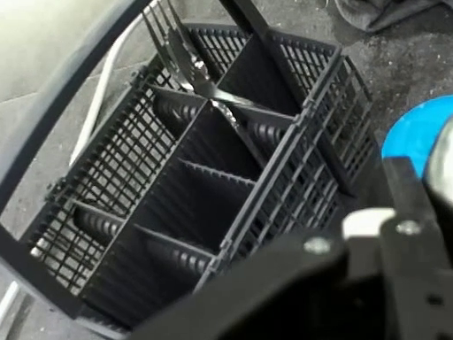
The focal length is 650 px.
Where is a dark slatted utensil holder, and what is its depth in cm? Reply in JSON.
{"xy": [166, 205], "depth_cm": 41.4}
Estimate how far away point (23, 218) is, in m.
0.602
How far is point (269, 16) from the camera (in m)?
0.657
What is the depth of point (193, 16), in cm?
70.5
